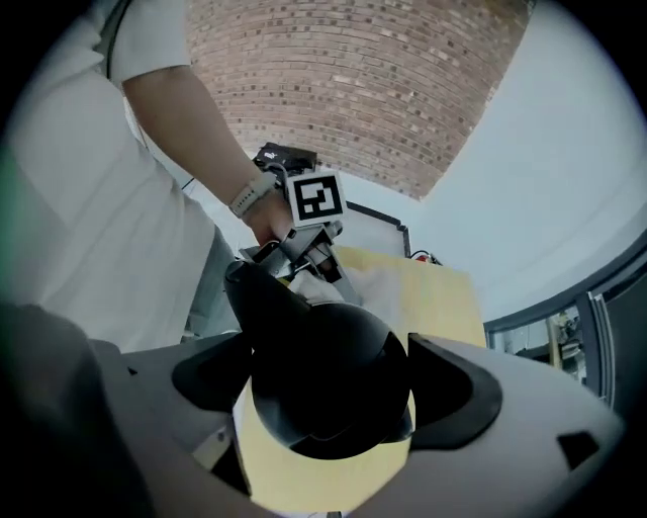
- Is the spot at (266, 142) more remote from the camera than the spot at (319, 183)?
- Yes.
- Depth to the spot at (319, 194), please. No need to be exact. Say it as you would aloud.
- Seventeen centimetres.
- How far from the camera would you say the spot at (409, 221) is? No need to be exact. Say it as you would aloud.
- One hundred forty centimetres.
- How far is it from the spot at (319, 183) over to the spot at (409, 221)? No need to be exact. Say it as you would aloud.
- One hundred fifty-four centimetres.
